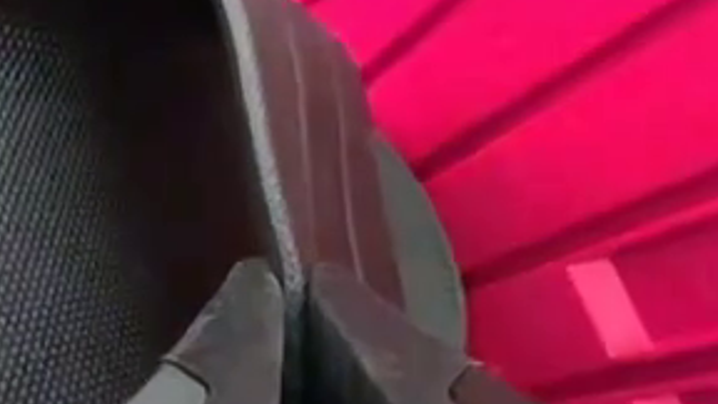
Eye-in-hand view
**Depth of the spot at pixel (x=644, y=185) from the viewer?**
around 0.169 m

**What distance separates the spot at pixel (x=602, y=293) from the spot at pixel (x=597, y=367)?**
around 0.017 m

**I'd like to know the distance between the spot at pixel (x=88, y=53) and the spot at pixel (x=572, y=135).**
around 0.103 m

**In terms of distance from the camera, does the spot at pixel (x=534, y=238) exceed the spot at pixel (x=88, y=53)? Reply YES or NO.**
YES

**depth of the spot at pixel (x=572, y=135)**
around 0.179 m

**How far away does the spot at pixel (x=597, y=367) sit from the point where this was shot?**
around 0.188 m

**Which is farther away in this picture, the spot at pixel (x=602, y=293) or the spot at pixel (x=327, y=138)?**
the spot at pixel (x=602, y=293)

**How far apart are the spot at pixel (x=644, y=185) and the spot at pixel (x=534, y=238) in real space, point to point?**
around 0.030 m

